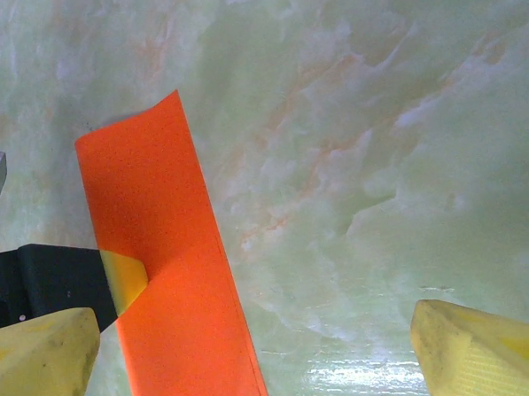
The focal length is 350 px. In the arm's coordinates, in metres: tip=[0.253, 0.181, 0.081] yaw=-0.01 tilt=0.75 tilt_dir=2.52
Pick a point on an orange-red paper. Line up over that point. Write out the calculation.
Orange-red paper: pixel (187, 345)
Going straight down, the gripper lands at: (353, 265)
Error right in the image ≈ -0.105 m
Error up in the image ≈ -0.064 m
Image right, in the arm's axes = (cos(yaw), sin(yaw)) = (cos(-0.01), sin(-0.01)) = (1.000, -0.010)
Image up, in the arm's axes = (-sin(yaw), cos(yaw)) = (0.010, 1.000)
Move = error right · image right + error up · image up = -0.105 · (1.000, -0.010) + (-0.064) · (0.010, 1.000) = (-0.106, -0.063) m
Target = tip + move = (0.253, 0.181) + (-0.106, -0.063) = (0.147, 0.118) m
Distance to move = √((-0.106)² + (-0.063)²) = 0.123 m
Lined up already (within 0.02 m)? 0.123 ≥ 0.02, so no
